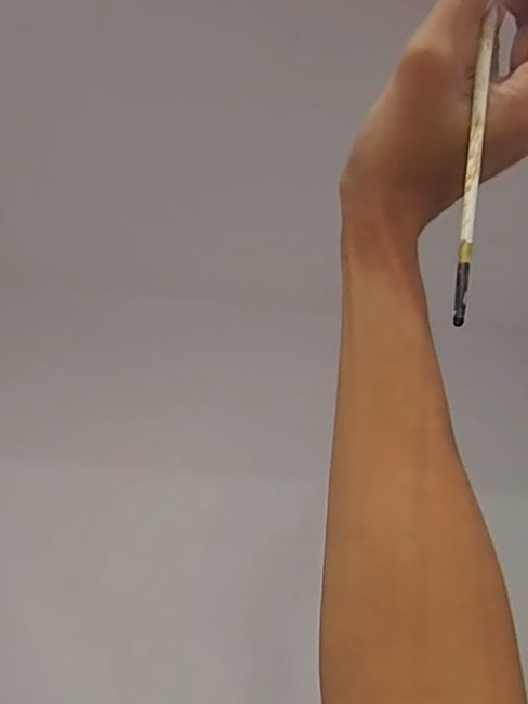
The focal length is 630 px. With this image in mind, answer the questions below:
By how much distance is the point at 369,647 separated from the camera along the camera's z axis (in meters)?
0.234

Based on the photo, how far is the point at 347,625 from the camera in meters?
0.243

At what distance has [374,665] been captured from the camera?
23.1cm

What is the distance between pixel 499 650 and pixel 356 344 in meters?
0.140

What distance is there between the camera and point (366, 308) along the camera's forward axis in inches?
11.45

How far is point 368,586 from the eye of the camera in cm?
24.2

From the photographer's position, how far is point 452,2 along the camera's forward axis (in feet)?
0.895

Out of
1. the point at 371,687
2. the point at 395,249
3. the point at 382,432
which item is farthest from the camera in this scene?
the point at 395,249

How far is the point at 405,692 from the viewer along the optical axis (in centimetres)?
22.2

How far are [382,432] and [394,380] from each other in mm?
24

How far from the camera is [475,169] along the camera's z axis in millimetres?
274

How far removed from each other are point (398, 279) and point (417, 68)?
8.6cm

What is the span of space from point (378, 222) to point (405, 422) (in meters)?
0.094

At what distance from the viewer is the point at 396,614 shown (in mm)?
233

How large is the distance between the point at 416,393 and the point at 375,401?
0.017 m

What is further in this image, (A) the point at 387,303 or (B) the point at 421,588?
(A) the point at 387,303

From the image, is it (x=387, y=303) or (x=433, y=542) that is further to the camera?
(x=387, y=303)

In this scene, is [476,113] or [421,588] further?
[476,113]

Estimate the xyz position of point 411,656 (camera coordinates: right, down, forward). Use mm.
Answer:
(56, 116, 226)

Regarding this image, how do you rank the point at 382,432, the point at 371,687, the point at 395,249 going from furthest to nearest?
the point at 395,249 > the point at 382,432 > the point at 371,687

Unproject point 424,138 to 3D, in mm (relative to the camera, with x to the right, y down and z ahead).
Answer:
(70, -91, 281)

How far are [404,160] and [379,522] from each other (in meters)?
0.158

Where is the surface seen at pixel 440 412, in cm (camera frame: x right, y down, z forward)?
(7.7, 2.7, 26.8)
